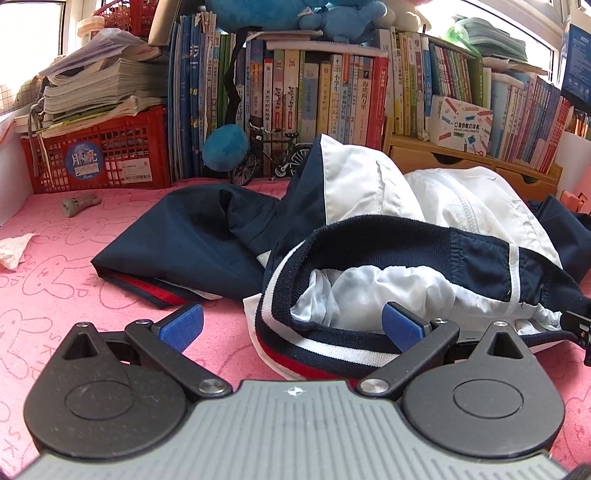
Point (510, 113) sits 38.5 cm from the camera.
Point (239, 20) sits 32.6 cm from the camera.
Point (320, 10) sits 34.4 cm from the camera.
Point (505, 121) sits 39.9 cm from the camera.
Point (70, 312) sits 18.5 cm from the camera.
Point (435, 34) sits 39.6 cm from the camera.
